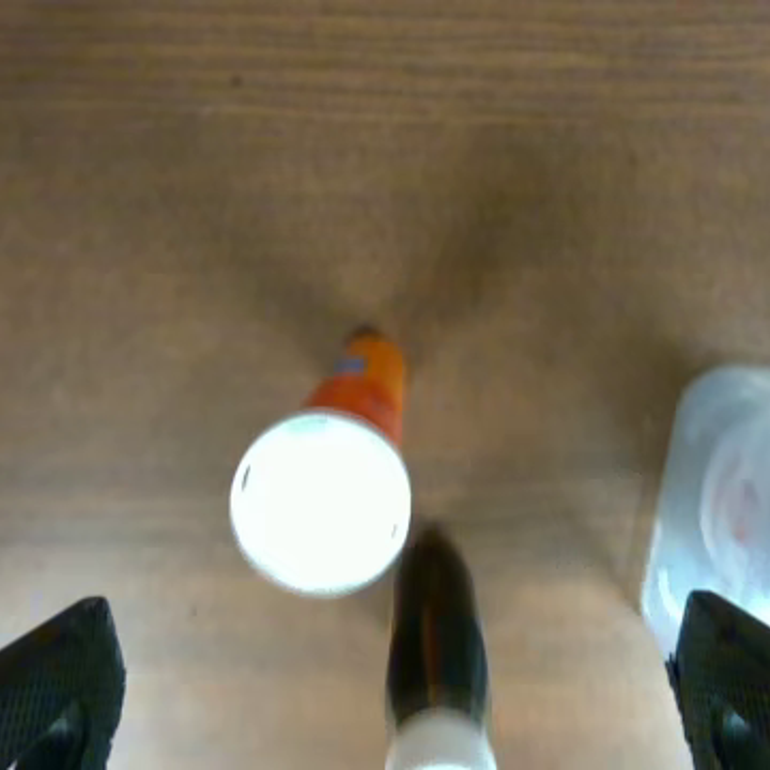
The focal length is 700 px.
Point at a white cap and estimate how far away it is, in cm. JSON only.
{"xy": [319, 484], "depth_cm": 13.1}
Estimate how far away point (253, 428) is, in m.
0.270
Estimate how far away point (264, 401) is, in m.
0.268
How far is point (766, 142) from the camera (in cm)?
24.4
